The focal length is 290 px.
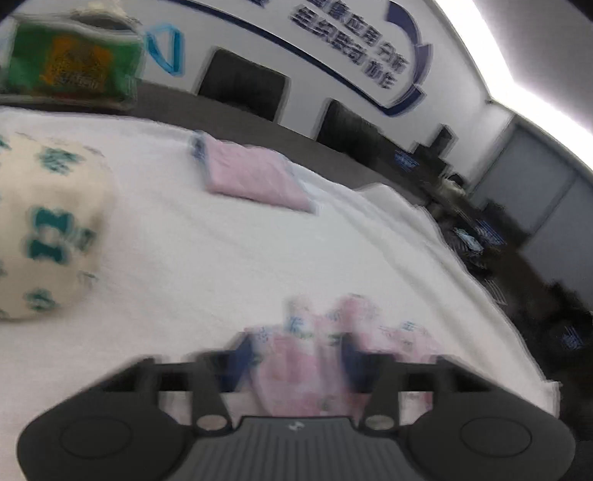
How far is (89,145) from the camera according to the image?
0.840 feet

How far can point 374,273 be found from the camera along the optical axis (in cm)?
34.6

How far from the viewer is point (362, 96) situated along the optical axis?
2.844 metres

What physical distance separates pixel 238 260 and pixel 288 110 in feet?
9.049

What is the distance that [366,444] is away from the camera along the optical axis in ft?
0.158

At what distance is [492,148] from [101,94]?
4.826 meters

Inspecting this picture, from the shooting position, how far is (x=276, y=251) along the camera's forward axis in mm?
277

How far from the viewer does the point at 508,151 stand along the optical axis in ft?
10.916

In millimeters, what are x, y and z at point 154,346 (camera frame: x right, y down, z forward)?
(-79, 57, 135)

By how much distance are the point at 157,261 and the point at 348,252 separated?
0.781 ft

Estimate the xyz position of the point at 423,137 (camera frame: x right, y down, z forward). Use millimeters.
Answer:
(1781, -1499, 3577)

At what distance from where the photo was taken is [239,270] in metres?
0.225

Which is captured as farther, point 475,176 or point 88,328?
point 475,176

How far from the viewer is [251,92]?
4.618 ft

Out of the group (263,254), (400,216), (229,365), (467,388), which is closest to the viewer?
(467,388)

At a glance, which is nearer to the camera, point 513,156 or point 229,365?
point 229,365

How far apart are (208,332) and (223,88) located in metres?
1.486
